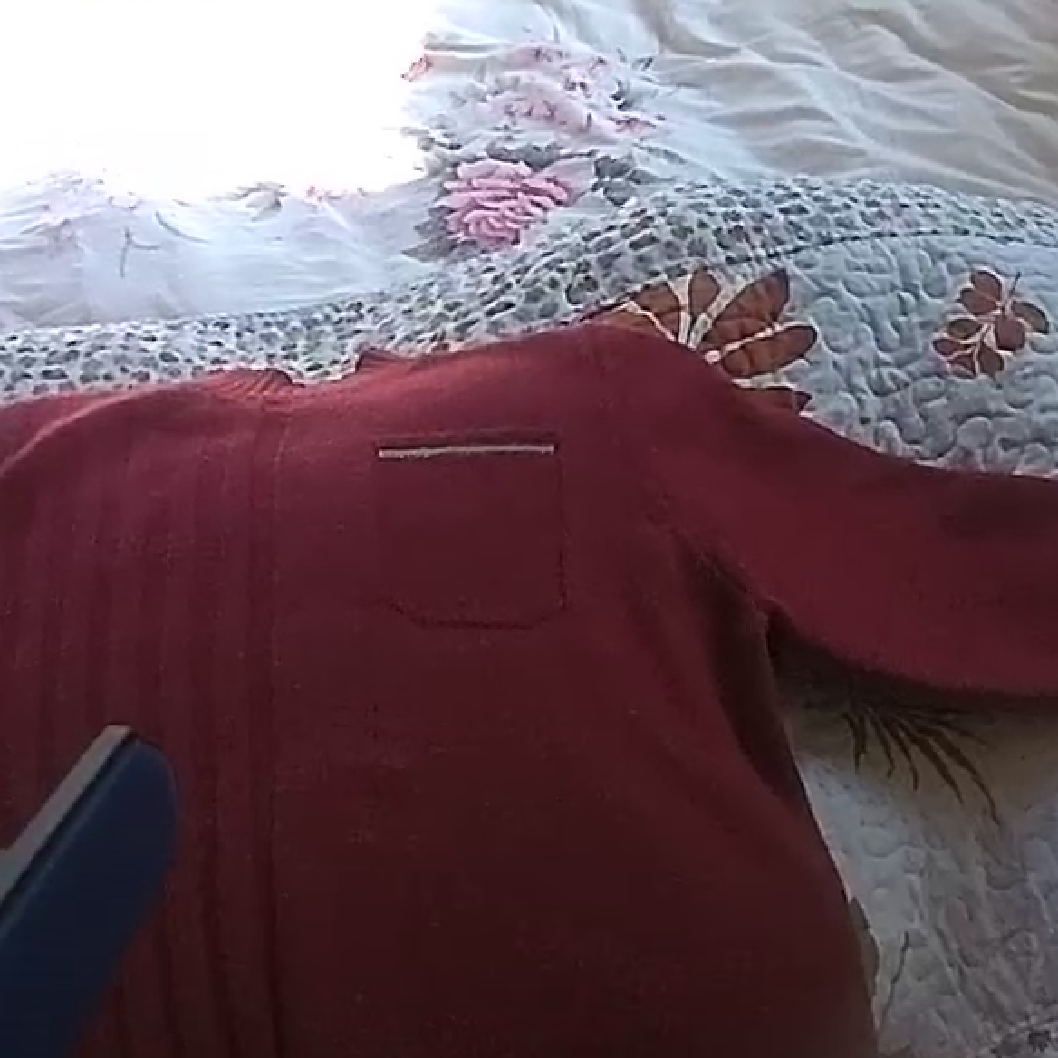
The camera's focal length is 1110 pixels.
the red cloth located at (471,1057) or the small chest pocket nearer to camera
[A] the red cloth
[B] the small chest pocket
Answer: A
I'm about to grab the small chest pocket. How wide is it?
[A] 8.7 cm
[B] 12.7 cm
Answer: A
